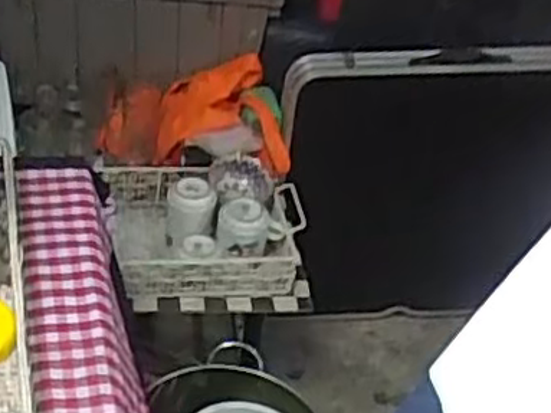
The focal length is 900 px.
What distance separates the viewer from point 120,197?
5.290ft

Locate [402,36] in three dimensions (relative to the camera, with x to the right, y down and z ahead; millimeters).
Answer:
(227, -312, 1777)

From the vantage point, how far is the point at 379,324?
2.102 m

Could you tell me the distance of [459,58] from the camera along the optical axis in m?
1.821

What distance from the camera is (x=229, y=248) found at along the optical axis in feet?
4.921

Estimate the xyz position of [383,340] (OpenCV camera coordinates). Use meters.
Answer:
(0.239, 0.307, 2.077)

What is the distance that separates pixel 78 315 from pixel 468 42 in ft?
3.753

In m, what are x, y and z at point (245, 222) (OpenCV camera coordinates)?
(-0.053, 0.028, 1.483)

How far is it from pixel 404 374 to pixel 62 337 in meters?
1.294

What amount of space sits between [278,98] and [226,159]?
0.225 m

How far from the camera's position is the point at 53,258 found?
0.972 meters

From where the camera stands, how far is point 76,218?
1.025 meters

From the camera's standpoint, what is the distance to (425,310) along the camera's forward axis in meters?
2.161

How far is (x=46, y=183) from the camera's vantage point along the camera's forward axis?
3.448ft

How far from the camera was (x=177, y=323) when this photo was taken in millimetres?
1780
